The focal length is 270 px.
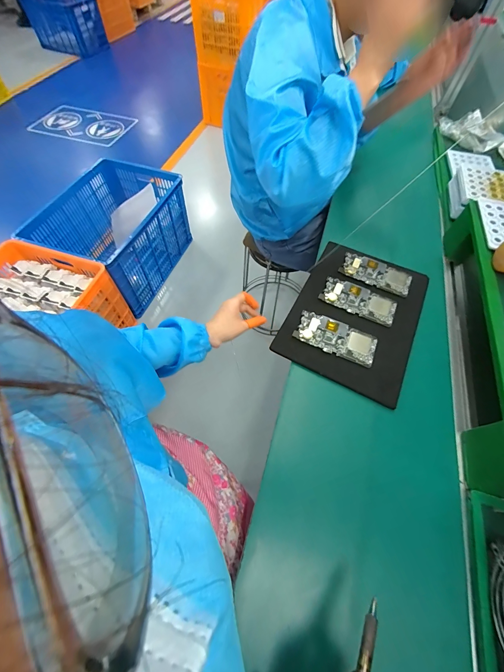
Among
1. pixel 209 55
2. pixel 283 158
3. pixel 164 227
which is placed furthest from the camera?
pixel 209 55

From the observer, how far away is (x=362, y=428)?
0.476 meters

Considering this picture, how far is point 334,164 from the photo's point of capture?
48.6cm

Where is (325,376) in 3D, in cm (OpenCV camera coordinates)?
(13.8, 7.6, 51.3)

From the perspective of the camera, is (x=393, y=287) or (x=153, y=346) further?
(x=393, y=287)

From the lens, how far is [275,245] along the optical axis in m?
0.883

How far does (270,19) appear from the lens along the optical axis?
49.1cm

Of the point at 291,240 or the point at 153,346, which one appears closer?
the point at 153,346

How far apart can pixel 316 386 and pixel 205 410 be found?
0.733m

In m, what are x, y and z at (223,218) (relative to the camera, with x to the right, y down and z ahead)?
(-0.224, -0.928, 2.132)

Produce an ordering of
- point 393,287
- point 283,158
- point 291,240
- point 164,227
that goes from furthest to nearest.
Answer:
point 164,227 → point 291,240 → point 393,287 → point 283,158

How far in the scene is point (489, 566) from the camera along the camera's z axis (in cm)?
35.6

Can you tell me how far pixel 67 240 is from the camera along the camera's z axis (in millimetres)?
1393

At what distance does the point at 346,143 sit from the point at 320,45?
0.230 metres

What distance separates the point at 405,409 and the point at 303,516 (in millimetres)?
247

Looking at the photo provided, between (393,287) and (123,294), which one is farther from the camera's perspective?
(123,294)

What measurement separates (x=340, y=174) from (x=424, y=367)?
1.302 ft

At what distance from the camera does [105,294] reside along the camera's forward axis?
1.109 metres

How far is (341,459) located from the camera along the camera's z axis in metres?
0.461

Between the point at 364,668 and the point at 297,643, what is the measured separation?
12.0 centimetres

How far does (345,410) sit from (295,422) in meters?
0.092

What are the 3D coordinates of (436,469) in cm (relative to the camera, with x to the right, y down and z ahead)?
(28.7, 20.8, 42.7)

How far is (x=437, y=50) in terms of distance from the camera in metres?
0.547
